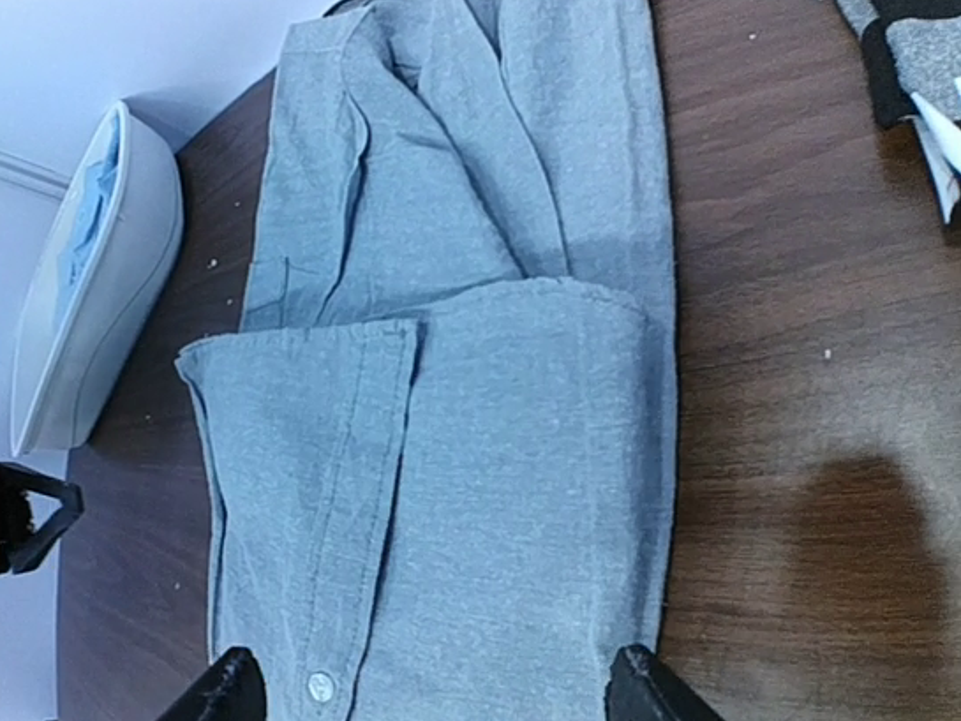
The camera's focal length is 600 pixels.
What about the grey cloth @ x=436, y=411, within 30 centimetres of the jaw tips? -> Yes.
